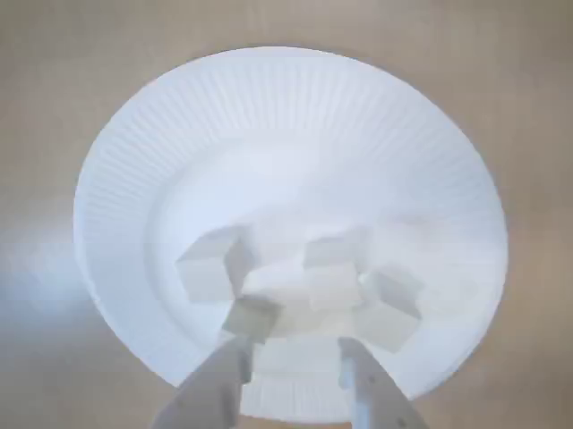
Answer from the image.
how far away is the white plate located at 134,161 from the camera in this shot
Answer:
0.134 metres
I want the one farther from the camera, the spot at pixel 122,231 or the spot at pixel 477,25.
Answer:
the spot at pixel 122,231
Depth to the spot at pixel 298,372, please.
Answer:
0.172 metres
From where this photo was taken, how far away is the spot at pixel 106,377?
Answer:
0.195 metres
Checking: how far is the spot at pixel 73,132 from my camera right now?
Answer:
0.140 metres
